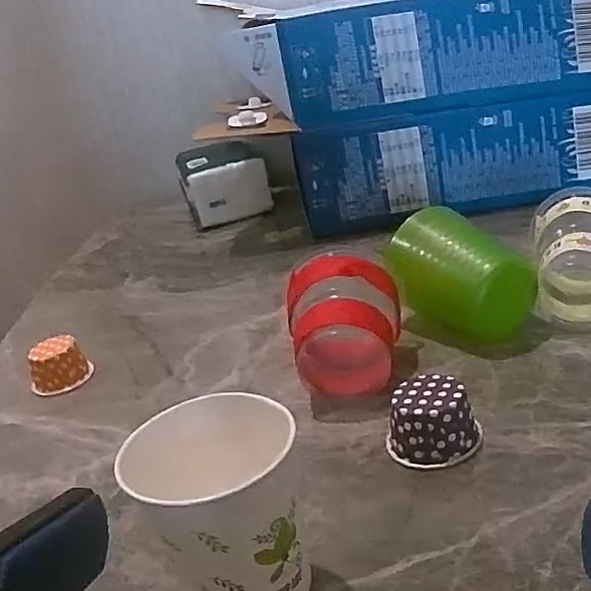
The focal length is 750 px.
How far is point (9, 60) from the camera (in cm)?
83.3
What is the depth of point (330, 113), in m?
0.636
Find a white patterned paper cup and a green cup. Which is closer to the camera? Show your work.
White patterned paper cup: at (207, 467), depth: about 30.5 cm
Green cup: at (458, 277), depth: about 44.8 cm
Comparison: 30.5 < 44.8
Closer: white patterned paper cup
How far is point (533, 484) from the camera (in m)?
0.340
